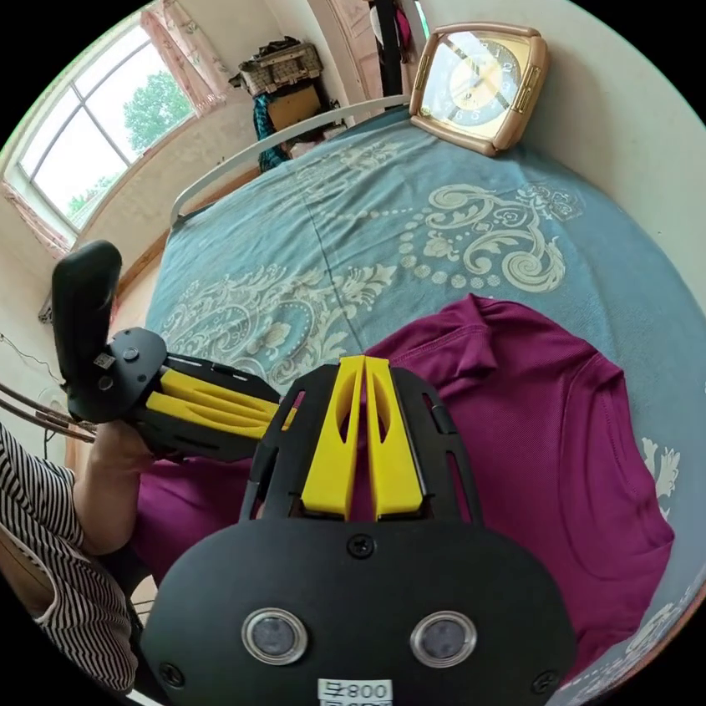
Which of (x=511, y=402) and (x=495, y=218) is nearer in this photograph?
(x=511, y=402)

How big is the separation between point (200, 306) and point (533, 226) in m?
0.582

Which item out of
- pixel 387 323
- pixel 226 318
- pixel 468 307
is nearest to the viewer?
pixel 468 307

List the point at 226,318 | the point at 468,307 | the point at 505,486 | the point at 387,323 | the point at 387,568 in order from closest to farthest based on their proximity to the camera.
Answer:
1. the point at 387,568
2. the point at 505,486
3. the point at 468,307
4. the point at 387,323
5. the point at 226,318

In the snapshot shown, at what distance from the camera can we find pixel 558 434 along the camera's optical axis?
158 millimetres

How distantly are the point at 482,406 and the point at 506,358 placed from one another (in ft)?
0.183

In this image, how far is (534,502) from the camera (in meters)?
0.142

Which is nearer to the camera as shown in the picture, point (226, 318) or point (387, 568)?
point (387, 568)

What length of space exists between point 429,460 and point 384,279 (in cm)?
25.8

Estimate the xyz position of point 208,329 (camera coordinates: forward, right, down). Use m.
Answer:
(0.353, -0.244, -0.042)

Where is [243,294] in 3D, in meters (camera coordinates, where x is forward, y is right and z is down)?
(0.362, -0.182, -0.098)

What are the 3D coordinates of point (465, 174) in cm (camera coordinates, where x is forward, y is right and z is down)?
(35.1, 21.5, -35.5)

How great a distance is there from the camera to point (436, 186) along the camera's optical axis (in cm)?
35.1

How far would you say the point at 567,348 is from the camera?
6.99 inches

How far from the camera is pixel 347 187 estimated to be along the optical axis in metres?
0.421

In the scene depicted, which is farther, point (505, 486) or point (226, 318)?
point (226, 318)

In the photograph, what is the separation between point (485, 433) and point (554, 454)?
0.075 meters

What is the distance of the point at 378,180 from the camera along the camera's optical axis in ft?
1.335

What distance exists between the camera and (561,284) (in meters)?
0.212

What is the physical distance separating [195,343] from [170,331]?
0.367ft

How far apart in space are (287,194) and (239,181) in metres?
2.697

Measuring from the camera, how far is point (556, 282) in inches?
8.51

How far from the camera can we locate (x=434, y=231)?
0.304m
